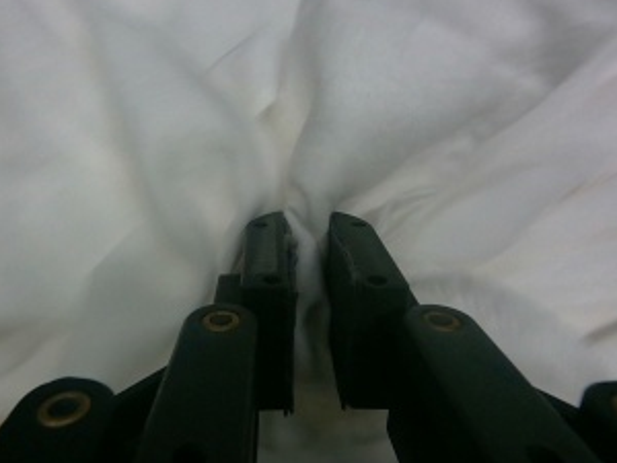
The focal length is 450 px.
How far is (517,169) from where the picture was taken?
0.14 m

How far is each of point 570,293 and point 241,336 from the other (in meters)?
0.10

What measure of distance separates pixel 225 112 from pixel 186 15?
0.175 ft

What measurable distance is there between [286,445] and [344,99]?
0.345 feet

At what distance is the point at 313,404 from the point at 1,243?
126 millimetres

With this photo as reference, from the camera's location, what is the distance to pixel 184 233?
14.3 centimetres

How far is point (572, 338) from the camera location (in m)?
0.11

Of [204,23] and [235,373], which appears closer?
[235,373]

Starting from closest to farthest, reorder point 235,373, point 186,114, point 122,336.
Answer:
point 235,373 → point 122,336 → point 186,114

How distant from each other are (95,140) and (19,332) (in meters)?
0.07

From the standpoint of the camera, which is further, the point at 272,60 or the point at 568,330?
the point at 272,60

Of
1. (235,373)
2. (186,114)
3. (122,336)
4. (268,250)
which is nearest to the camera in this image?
(235,373)

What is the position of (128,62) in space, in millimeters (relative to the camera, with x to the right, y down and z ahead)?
(-71, -67, 170)

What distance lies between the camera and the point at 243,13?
0.18m

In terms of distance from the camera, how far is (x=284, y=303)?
80 mm

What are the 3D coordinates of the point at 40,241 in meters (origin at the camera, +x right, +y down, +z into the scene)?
(-0.096, 0.004, 0.151)

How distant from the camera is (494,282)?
12.4 cm

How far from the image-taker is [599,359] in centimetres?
11.0

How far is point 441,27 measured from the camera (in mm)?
169

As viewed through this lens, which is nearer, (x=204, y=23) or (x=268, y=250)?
(x=268, y=250)

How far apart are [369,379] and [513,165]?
0.295 ft

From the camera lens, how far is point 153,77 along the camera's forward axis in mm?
166

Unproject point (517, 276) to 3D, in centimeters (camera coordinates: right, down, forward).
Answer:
(5.5, 1.2, 12.5)
